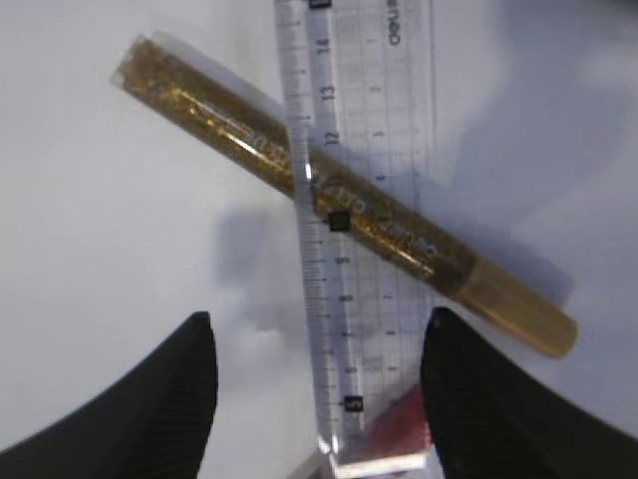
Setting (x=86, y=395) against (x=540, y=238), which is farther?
(x=86, y=395)

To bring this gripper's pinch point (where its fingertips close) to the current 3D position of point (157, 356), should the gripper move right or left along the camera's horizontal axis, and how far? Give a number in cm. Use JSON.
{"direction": "left", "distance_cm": 3.0}

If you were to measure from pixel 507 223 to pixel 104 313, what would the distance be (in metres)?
0.118

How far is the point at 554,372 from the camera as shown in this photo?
5.34 inches

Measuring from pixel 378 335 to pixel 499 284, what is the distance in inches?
1.45

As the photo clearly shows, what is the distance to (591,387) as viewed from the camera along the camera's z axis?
0.445ft

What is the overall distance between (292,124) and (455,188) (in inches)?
1.76

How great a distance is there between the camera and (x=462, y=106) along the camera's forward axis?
0.397 feet

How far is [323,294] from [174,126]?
2.39 inches

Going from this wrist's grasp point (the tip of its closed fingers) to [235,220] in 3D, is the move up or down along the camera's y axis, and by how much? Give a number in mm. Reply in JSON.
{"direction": "up", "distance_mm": 26}

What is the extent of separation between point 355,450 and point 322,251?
0.195 ft

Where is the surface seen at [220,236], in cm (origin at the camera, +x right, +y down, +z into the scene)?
(-2.8, 0.4, 13.7)

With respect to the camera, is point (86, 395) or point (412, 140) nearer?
point (412, 140)

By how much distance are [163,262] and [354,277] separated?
0.180 ft

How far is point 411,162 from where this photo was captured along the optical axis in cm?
12.5

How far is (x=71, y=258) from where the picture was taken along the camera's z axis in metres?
0.144

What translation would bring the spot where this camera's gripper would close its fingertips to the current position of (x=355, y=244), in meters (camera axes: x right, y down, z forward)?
(0.010, -0.019, 0.012)

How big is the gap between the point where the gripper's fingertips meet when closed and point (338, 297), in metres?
0.017

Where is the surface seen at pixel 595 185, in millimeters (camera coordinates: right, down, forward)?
(68, -9, 122)

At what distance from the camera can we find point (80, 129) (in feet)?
0.437

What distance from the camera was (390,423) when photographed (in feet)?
0.449

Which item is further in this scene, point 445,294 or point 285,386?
point 285,386

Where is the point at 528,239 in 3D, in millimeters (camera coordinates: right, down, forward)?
(54, 5, 127)

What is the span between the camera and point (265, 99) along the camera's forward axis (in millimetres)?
126

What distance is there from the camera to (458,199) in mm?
127
